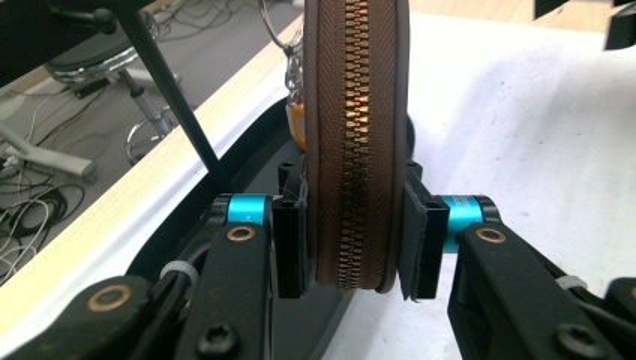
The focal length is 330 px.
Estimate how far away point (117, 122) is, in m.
1.510
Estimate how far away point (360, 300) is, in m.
0.226
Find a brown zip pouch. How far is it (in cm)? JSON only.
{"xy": [353, 141], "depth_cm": 8.6}
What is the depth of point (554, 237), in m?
0.230
